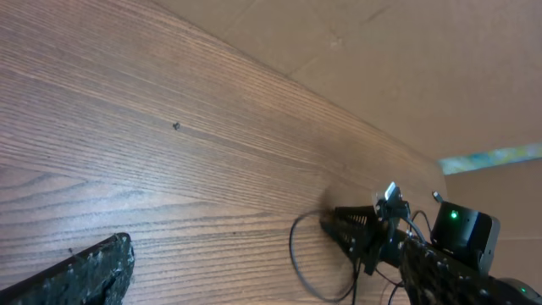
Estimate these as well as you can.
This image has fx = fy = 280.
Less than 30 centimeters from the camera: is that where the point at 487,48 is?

No

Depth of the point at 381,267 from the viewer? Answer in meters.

Looks like 0.568 meters.

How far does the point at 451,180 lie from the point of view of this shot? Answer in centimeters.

About 92.8 centimeters from the camera.

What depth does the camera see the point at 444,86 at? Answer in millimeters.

Somewhere near 537 millimeters.

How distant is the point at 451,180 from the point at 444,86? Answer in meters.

It comes to 0.526 meters.

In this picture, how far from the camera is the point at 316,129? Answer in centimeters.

Estimated at 54.3 centimeters.

